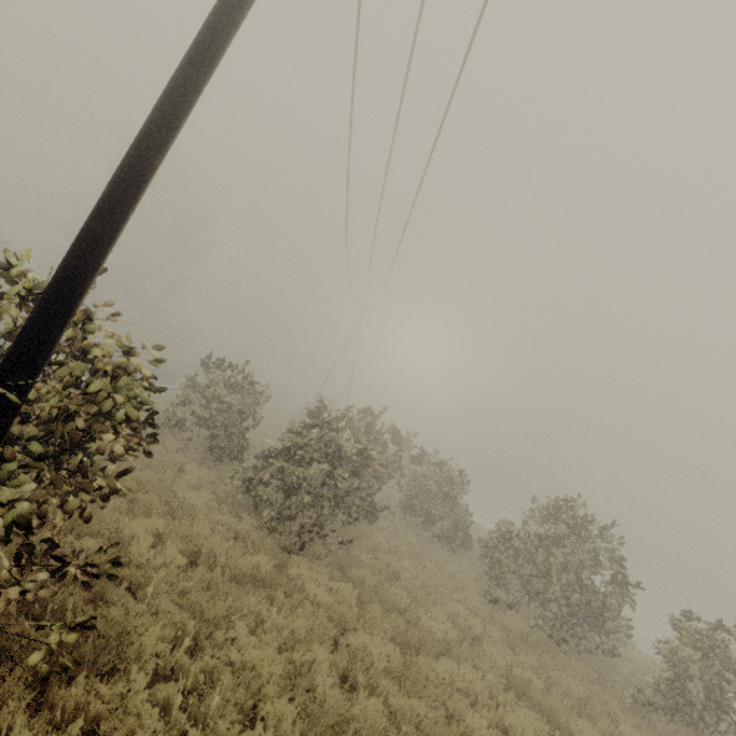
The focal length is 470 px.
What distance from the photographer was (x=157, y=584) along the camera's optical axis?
6479mm

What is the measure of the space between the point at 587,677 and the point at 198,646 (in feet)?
29.2

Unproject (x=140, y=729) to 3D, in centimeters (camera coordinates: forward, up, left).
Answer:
(428, -317, 202)

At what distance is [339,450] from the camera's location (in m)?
10.7

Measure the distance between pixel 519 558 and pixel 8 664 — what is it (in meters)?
12.0

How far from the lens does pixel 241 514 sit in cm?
1075

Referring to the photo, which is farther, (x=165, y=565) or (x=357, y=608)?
(x=357, y=608)

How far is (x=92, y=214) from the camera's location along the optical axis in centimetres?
342

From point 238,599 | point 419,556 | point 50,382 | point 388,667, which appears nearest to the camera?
point 50,382

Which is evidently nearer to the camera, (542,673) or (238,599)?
(238,599)

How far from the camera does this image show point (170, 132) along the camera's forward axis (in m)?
3.54

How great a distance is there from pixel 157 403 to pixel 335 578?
10942mm

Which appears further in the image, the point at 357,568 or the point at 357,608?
the point at 357,568

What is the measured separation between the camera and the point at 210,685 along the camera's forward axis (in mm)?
5211

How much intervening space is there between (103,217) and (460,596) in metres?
12.2

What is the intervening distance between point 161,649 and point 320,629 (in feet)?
8.47

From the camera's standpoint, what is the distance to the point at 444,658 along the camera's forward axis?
8.72 m

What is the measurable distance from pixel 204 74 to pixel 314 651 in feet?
22.7

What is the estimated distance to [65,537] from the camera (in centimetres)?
668

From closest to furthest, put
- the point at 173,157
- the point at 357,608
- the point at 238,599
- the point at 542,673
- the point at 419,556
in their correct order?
the point at 238,599, the point at 357,608, the point at 542,673, the point at 419,556, the point at 173,157
